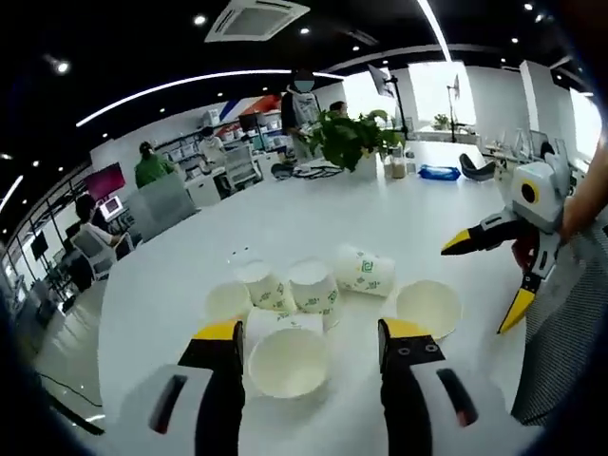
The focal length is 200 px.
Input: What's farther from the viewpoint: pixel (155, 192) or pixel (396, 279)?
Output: Pixel (155, 192)
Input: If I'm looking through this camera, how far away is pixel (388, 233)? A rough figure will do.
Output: Approximately 42 cm
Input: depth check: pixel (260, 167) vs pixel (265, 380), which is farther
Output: Pixel (260, 167)
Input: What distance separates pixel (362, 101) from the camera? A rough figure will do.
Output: Approximately 488 cm
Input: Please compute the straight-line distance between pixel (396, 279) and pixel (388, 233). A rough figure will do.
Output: Approximately 15 cm
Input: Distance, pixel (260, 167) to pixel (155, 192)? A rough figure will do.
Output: Approximately 209 cm
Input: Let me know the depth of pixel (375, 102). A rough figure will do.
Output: Approximately 461 cm
